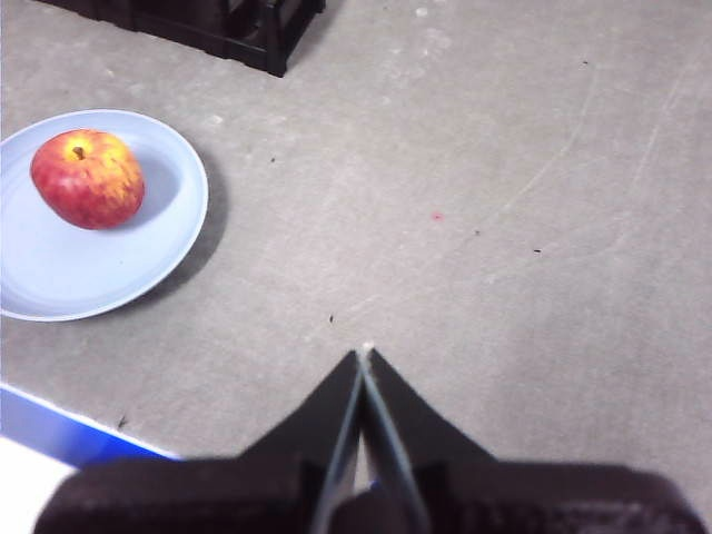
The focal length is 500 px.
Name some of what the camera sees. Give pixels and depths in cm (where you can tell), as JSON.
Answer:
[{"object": "plate", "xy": [67, 279], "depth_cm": 38.6}, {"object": "blue strip", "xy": [67, 427]}]

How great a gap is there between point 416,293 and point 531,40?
328 millimetres

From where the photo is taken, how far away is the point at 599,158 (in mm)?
475

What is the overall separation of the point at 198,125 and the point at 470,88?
10.54 inches

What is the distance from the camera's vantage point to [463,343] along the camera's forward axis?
1.273 ft

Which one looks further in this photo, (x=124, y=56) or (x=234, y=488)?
(x=124, y=56)

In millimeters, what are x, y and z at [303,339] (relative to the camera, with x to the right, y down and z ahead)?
(-47, 57, 382)

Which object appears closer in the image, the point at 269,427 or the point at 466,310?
the point at 269,427

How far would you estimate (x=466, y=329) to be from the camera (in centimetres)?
39.3

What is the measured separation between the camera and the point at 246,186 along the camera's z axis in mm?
443

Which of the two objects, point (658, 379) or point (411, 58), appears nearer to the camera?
point (658, 379)

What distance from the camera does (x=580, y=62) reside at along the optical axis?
53.0 cm

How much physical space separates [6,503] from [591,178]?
0.518m

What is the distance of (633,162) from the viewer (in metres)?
0.474

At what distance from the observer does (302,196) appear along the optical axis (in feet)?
1.445

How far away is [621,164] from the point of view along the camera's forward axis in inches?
18.60

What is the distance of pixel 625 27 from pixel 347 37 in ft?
1.019

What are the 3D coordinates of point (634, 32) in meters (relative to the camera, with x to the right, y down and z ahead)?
(0.298, -0.258, 0.557)
